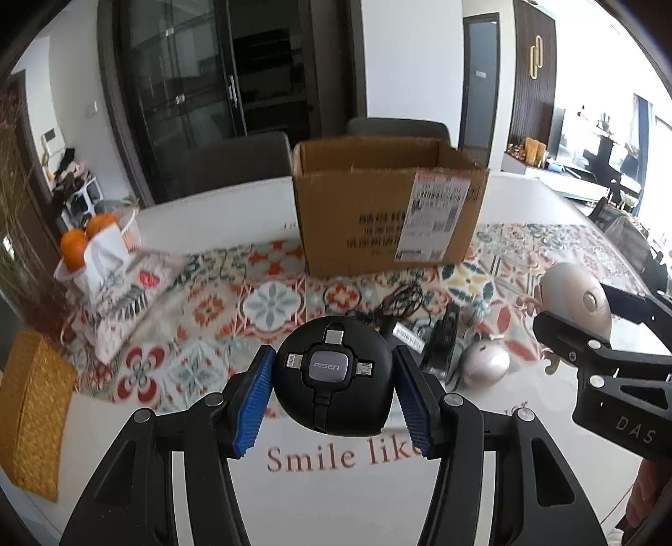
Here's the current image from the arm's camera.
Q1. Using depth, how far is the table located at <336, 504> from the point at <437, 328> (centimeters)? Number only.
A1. 21.1

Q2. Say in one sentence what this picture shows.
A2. A gripper holds a round black gadget over a patterned dining table with an open cardboard box and other small items on it.

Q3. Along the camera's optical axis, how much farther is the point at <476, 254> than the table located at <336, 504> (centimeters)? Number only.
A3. 21.4

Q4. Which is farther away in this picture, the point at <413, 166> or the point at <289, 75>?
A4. point at <289, 75>

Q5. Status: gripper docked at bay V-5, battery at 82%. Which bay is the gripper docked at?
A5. Bay V-5

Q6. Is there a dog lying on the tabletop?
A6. No, there is no dog on the tabletop.

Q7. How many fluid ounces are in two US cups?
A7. 16 fluid ounces

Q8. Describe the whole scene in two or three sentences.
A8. A black gripper with blue pads holds a round black device above a white table with a colourful tile-patterned covering. An open cardboard box, some cables and a small light-coloured mouse-like object sit on the table, with oranges in a container to the left. Behind it are chairs, a dark glass-doored cabinet and a bright area on the right.

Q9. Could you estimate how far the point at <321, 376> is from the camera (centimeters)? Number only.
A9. 9.9

